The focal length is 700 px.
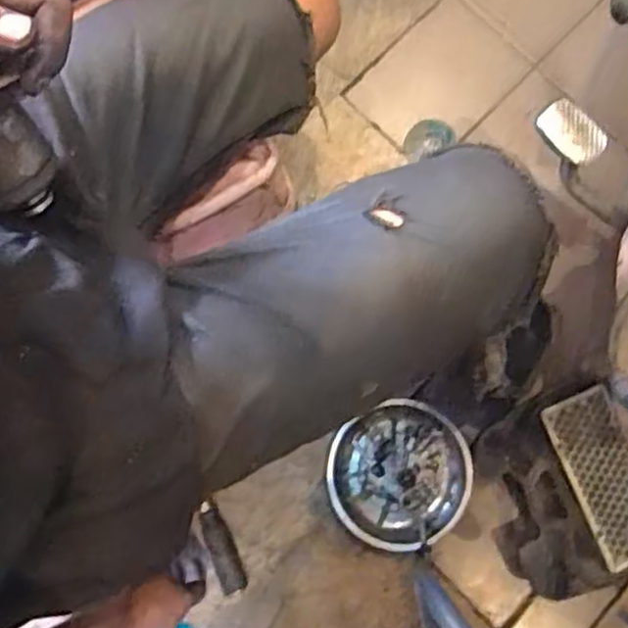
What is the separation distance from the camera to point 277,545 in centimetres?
76.9

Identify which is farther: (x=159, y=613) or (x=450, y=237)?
(x=159, y=613)

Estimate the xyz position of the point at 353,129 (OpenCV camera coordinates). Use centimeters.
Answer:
(4.8, -22.8, 85.1)

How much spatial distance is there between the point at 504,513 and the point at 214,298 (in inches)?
19.92

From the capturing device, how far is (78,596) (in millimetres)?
427

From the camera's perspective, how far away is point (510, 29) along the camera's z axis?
87.3cm

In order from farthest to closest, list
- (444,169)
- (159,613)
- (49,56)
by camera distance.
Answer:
(159,613) > (444,169) > (49,56)

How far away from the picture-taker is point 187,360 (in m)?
0.436

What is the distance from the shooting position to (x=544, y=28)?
34.51 inches

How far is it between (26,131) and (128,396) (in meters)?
0.183

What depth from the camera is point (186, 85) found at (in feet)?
1.715

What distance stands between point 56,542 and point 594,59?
0.854 metres

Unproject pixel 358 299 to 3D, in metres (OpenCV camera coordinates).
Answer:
(0.028, -0.010, 0.442)

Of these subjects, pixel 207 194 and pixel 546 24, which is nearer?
pixel 207 194

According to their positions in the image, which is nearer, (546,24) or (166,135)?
(166,135)

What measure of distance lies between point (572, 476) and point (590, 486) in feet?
0.075

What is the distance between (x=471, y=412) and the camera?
30.49 inches

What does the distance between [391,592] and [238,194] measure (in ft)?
1.471

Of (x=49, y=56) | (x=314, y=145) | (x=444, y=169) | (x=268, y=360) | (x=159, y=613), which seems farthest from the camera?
(x=314, y=145)

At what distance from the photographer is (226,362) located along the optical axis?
1.432 feet

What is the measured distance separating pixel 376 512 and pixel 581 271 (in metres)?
0.372

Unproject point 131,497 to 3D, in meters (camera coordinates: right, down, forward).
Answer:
(-0.104, 0.104, 0.407)

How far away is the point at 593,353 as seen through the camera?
2.687ft
